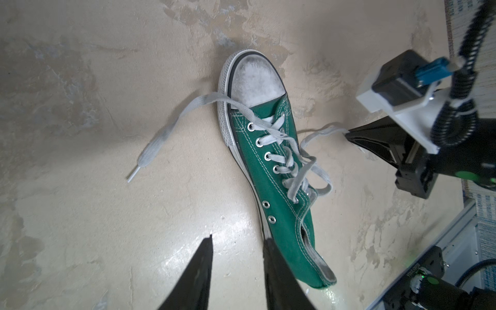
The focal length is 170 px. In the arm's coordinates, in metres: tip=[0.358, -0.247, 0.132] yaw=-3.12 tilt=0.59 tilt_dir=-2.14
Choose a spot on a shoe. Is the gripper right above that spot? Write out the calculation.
Shoe: pixel (250, 97)
Going straight down, the gripper lands at: (201, 198)
Error right in the image ≈ 0.041 m
Error up in the image ≈ 0.101 m
Image right, in the arm's axes = (cos(yaw), sin(yaw)) = (cos(-3.12), sin(-3.12)) = (-1.000, -0.022)
Image up, in the arm's axes = (-sin(yaw), cos(yaw)) = (0.022, -1.000)
Move = error right × image right + error up × image up = 0.041 × (-1.000, -0.022) + 0.101 × (0.022, -1.000) = (-0.039, -0.102) m
Target = tip + move = (0.358, -0.247) + (-0.039, -0.102) = (0.319, -0.349) m
Length of the move = √((-0.039)² + (-0.102)²) = 0.109 m
Lined up (within 0.02 m)? 0.109 ≥ 0.02, so no
